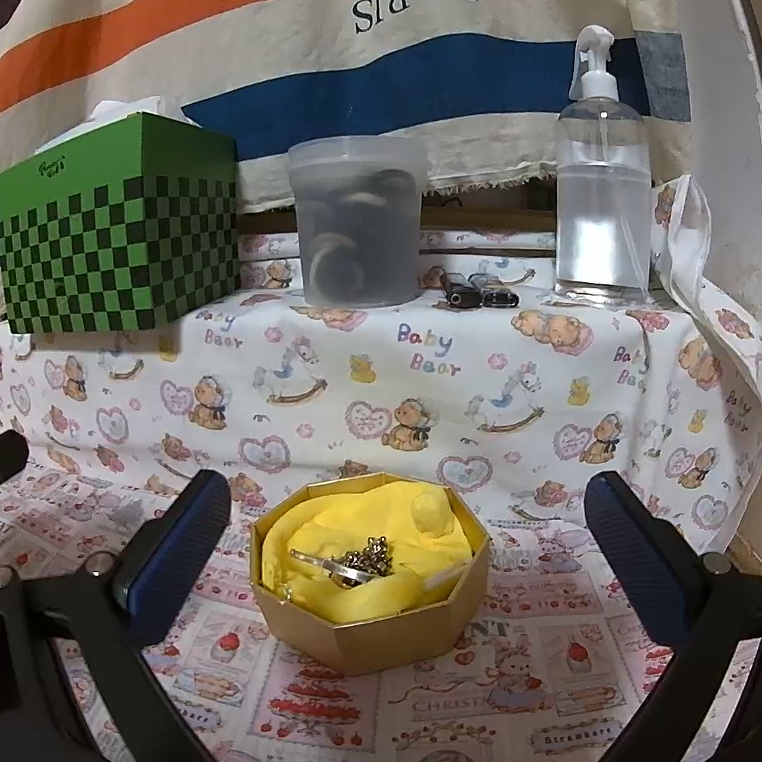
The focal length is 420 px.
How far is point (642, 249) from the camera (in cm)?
25.2
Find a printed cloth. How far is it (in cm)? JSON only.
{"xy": [288, 18], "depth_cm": 24.9}
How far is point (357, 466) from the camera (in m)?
0.264
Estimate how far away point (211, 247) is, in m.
0.282
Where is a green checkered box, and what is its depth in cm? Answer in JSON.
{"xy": [117, 225], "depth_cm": 19.6}
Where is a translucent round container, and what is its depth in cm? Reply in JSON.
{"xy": [357, 188], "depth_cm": 22.9}
